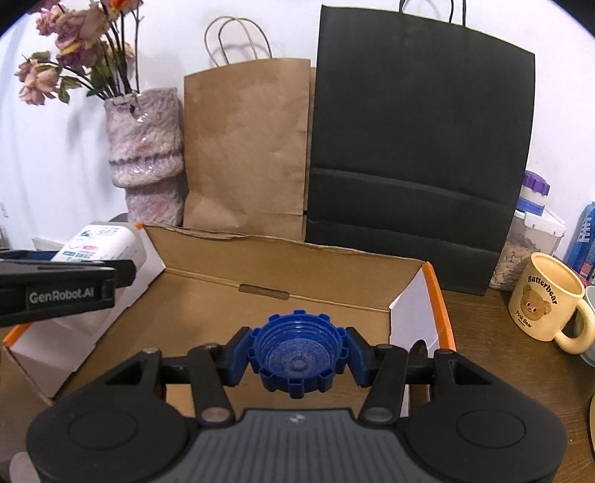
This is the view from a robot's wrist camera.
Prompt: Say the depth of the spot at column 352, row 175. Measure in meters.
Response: 0.293

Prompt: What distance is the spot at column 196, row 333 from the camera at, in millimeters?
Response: 256

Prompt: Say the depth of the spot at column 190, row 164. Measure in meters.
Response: 0.398

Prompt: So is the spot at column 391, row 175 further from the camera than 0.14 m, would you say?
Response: yes

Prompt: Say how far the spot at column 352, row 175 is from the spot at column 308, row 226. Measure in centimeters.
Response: 8.4

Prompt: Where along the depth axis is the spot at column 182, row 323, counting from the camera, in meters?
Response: 0.266

